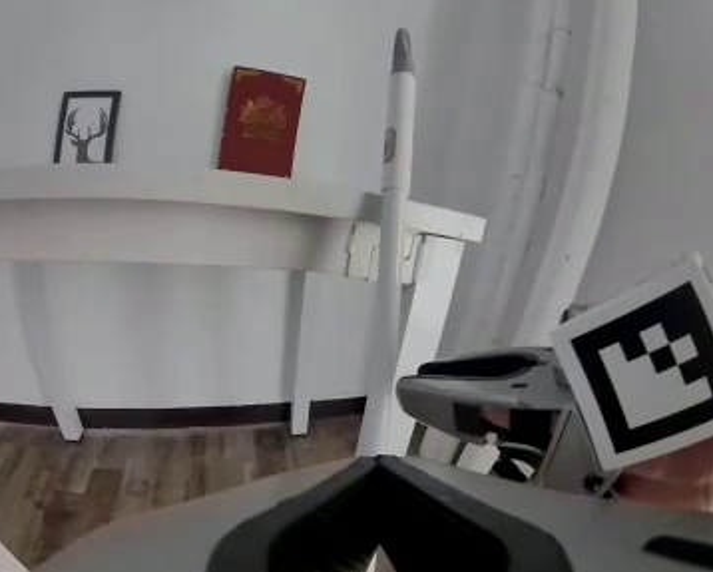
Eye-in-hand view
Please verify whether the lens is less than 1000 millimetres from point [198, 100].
yes
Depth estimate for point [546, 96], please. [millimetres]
516
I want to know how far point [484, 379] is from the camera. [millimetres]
161
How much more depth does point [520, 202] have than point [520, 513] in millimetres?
536
